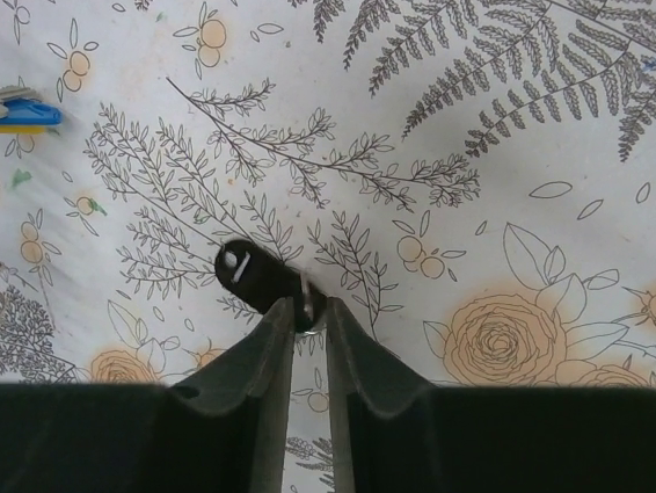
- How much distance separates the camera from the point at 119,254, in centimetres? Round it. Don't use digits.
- twenty centimetres
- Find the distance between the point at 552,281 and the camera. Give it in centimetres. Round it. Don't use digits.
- sixteen centimetres
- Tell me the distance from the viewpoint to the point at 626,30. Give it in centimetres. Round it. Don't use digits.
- thirteen centimetres
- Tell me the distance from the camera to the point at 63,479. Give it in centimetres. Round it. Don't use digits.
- three centimetres
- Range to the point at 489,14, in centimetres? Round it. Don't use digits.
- fourteen centimetres
